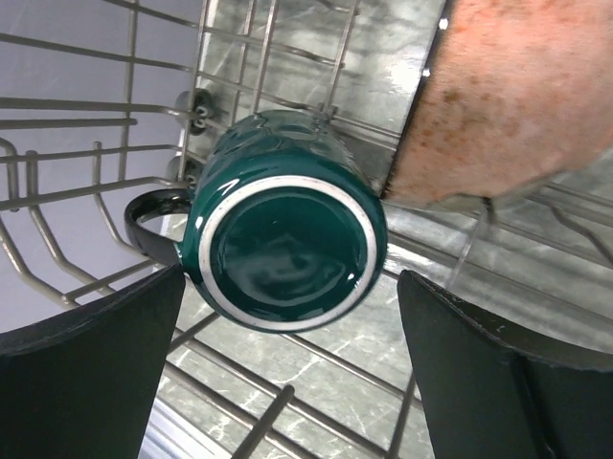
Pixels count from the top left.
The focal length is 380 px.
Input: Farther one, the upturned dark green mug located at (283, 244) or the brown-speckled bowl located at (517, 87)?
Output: upturned dark green mug
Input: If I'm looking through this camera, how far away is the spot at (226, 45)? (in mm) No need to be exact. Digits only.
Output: 289
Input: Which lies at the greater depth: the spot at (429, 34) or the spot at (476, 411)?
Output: spot at (429, 34)
